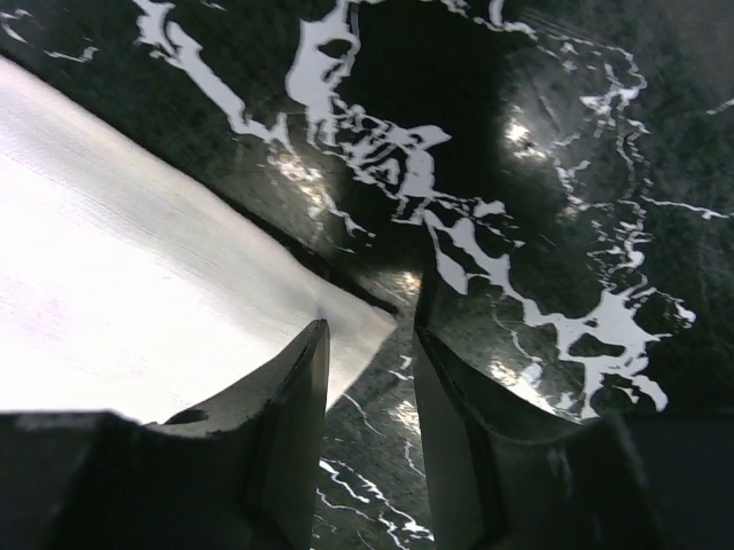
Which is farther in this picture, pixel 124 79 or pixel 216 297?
pixel 216 297

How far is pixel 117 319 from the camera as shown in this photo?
16.2cm

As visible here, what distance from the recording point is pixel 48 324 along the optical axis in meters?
0.17

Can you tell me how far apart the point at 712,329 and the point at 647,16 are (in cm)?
9.5

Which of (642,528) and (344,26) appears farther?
(344,26)

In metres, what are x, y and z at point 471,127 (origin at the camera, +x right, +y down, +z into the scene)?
(0.025, -0.038, 0.112)

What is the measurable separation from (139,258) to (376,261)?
0.08 meters

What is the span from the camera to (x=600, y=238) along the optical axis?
125 mm

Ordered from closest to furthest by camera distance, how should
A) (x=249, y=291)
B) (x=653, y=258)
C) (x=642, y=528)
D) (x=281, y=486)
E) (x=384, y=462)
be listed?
(x=642, y=528) → (x=281, y=486) → (x=653, y=258) → (x=249, y=291) → (x=384, y=462)

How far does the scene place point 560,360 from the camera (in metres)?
0.15

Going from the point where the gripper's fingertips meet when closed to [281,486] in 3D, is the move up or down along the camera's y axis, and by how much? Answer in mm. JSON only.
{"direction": "down", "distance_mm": 18}

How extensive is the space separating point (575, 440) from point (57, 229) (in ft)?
0.53

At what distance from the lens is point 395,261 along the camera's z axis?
0.447ft

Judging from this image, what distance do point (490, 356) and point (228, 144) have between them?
0.11 m

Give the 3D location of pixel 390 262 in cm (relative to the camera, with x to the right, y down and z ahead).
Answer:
(0.6, -0.5, 13.7)

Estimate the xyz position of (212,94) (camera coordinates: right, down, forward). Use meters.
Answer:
(-0.041, -0.048, 0.115)

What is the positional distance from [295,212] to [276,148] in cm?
1.9

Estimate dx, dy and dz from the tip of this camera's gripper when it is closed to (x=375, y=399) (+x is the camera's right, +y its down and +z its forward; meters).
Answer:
(0.003, 0.026, 0.022)

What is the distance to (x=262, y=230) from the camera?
0.14m

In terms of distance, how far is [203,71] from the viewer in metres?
0.11

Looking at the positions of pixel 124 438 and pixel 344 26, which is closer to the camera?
pixel 124 438

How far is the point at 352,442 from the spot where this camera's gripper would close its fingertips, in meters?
0.06

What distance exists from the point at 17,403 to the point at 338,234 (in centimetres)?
17.5

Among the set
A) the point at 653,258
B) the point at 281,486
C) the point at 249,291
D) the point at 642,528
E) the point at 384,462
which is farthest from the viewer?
the point at 384,462

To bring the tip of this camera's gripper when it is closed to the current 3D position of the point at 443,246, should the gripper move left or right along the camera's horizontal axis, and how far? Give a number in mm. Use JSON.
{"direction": "right", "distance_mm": 23}

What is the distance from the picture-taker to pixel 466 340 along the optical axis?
0.15m

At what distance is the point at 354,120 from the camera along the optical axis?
0.12 m
